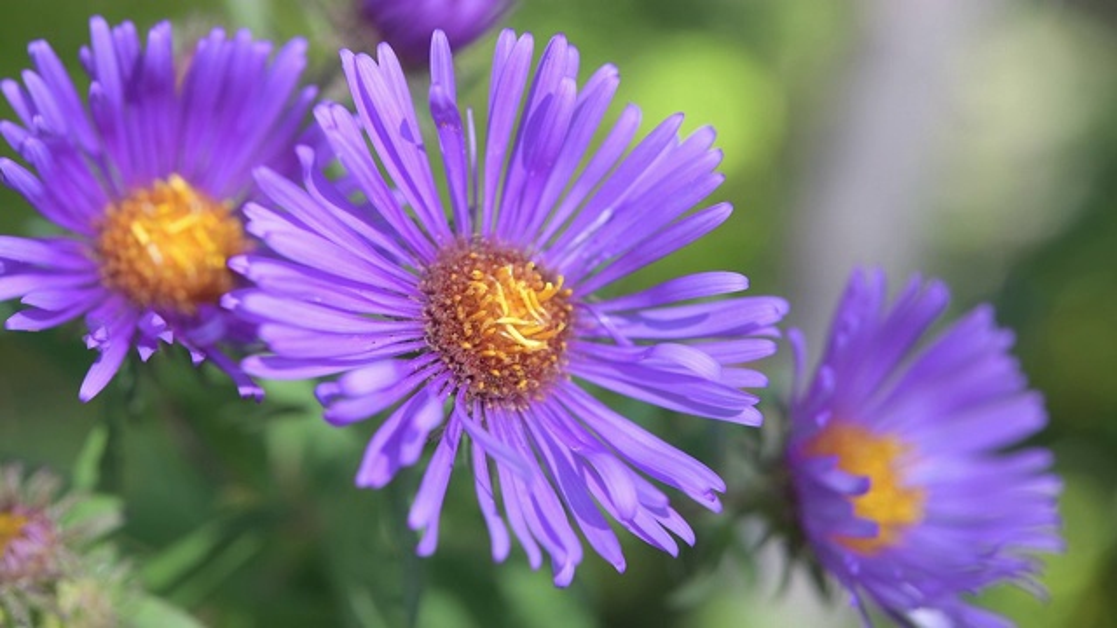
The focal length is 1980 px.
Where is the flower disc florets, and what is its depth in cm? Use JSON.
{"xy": [496, 321], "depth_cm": 13.8}
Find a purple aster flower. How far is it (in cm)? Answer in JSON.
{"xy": [508, 299], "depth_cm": 14.0}
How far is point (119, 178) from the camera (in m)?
0.142
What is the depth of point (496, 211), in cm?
14.0
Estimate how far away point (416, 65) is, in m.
0.150
